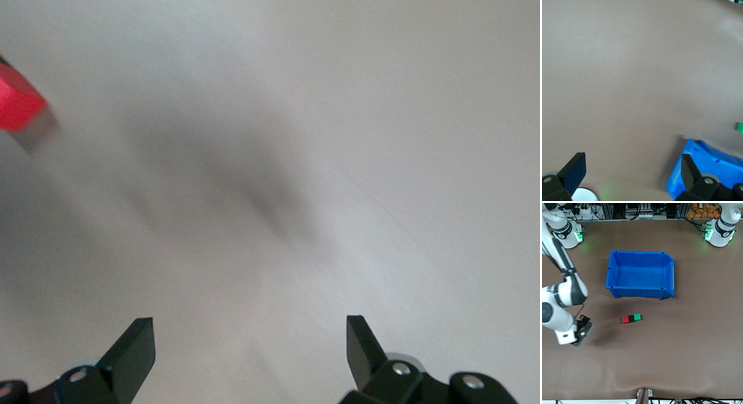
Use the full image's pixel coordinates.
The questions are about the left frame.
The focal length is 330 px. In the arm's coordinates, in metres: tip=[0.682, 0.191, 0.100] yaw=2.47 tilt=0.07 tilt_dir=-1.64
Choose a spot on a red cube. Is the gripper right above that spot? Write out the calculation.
Red cube: at (18, 99)
Where the gripper would land: (262, 270)
Gap right in the picture ≈ -0.180 m
Gap up in the picture ≈ 0.134 m
Picture right, in the arm's axes = (cos(yaw), sin(yaw)) = (cos(2.47), sin(2.47)) = (-0.783, 0.622)
Picture up, in the arm's axes = (-sin(yaw), cos(yaw)) = (-0.622, -0.783)
Move = gap right × picture right + gap up × picture up = -0.180 × (-0.783, 0.622) + 0.134 × (-0.622, -0.783) = (0.058, -0.217) m
Goal = tip + move = (0.682, 0.191) + (0.058, -0.217) = (0.740, -0.026) m
Distance to move = √(0.058² + (-0.217)²) = 0.225 m
Lined up (within 0.02 m)? 0.225 ≥ 0.02, so no
